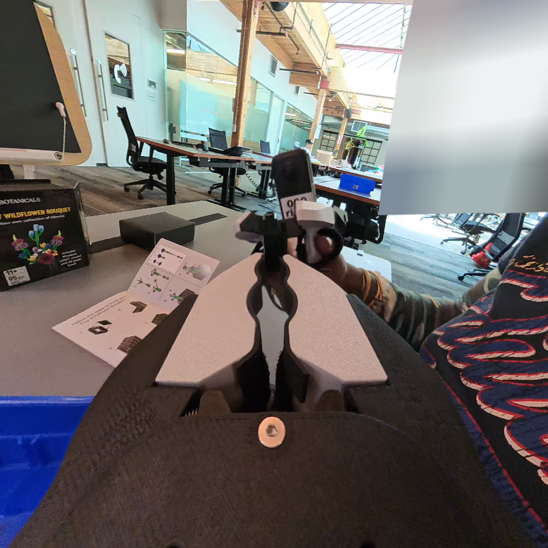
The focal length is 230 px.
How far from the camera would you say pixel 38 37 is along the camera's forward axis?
36.8 centimetres

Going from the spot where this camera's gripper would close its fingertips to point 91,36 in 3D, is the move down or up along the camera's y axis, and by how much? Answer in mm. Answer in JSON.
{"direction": "up", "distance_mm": 3610}

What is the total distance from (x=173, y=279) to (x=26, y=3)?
1.565ft

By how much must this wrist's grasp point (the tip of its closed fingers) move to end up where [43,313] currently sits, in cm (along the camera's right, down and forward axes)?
(-30.0, 6.1, 15.6)

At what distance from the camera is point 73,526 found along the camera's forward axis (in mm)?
38

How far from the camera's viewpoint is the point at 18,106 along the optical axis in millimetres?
354

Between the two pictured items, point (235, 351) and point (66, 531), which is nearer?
point (66, 531)

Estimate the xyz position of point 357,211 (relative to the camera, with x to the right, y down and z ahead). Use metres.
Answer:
(0.785, -0.584, 2.162)

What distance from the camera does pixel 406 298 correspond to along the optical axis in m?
0.318

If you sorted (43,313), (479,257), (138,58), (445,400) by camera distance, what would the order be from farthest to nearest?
1. (138,58)
2. (479,257)
3. (43,313)
4. (445,400)

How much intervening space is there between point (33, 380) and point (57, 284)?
0.177m

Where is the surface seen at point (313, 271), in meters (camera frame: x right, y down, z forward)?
(0.019, -0.001, 0.110)

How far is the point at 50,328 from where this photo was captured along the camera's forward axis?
28.3 cm

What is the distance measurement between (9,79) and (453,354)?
694 mm

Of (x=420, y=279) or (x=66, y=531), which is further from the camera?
(x=420, y=279)

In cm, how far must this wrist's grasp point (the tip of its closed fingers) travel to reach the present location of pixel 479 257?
434.5

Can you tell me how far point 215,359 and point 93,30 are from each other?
18.908 feet

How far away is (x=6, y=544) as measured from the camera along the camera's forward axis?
140mm

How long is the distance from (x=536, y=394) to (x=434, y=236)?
5.234 metres

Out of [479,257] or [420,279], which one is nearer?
[420,279]

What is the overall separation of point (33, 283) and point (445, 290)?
300.4 cm

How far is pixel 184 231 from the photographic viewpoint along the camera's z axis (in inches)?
21.46

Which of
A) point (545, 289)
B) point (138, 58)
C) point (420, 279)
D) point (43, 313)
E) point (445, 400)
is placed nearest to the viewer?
point (445, 400)

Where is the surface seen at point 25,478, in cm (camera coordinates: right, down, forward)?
(-15.5, 12.7, 14.3)

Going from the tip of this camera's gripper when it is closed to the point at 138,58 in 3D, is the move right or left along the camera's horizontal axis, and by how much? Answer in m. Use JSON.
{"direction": "left", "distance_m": 2.460}

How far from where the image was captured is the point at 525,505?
13.4 centimetres

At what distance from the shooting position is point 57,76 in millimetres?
395
